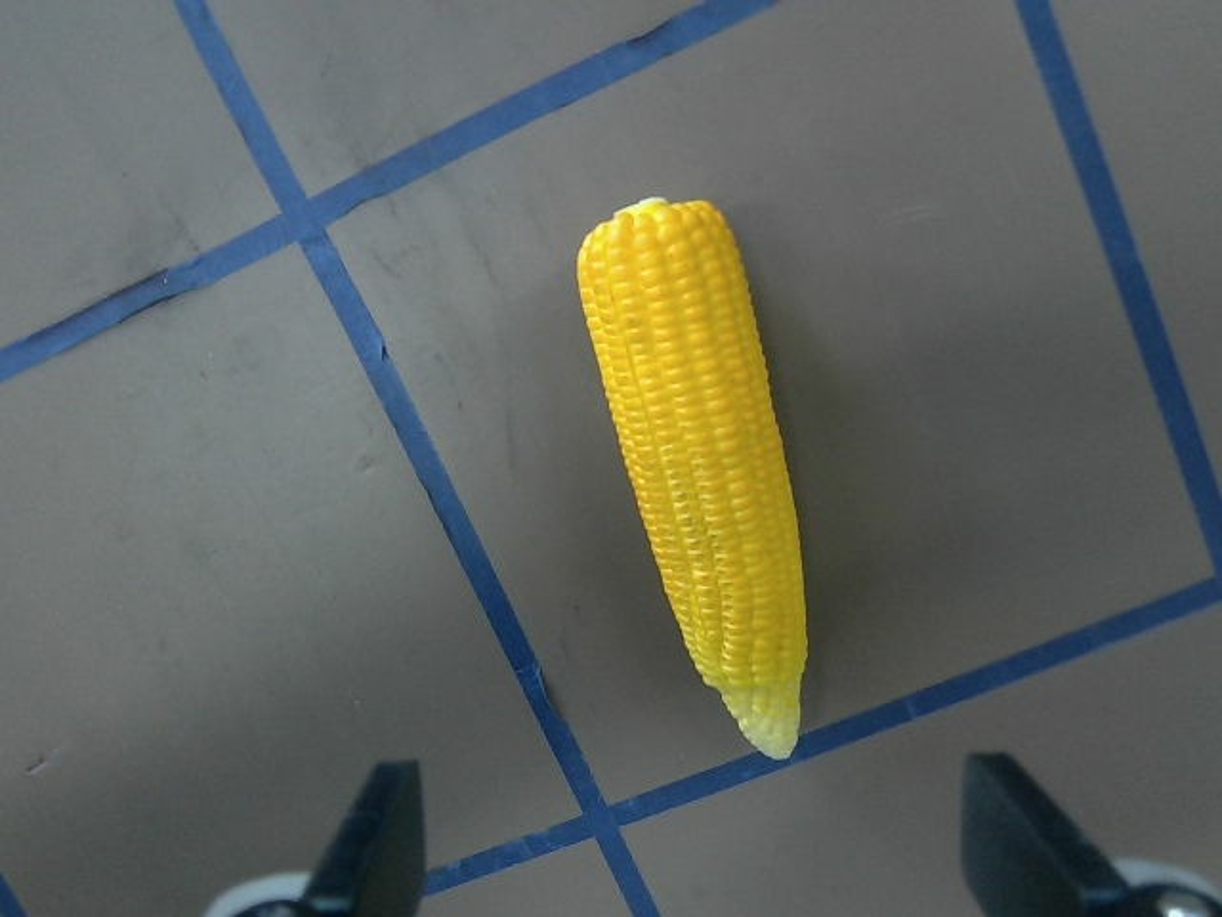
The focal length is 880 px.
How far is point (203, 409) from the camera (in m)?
0.310
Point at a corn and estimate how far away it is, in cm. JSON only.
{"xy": [659, 268], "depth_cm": 24.6}
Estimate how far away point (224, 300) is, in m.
0.302
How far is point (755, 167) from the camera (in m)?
0.286
